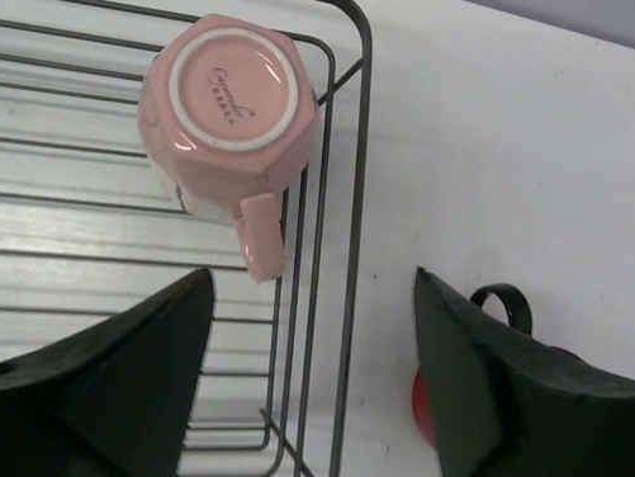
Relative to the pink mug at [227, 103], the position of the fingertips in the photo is lower.
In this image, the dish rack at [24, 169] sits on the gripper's left.
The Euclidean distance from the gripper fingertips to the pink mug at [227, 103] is 8 cm.
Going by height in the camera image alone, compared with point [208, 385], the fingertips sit higher.
